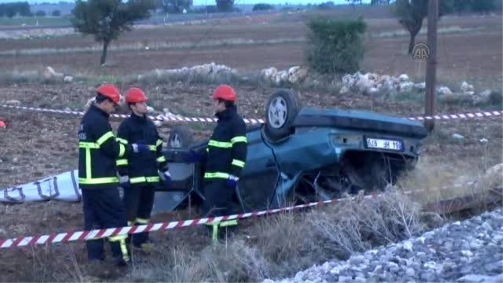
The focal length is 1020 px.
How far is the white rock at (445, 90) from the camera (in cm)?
2368.8
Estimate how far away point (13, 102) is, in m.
22.828
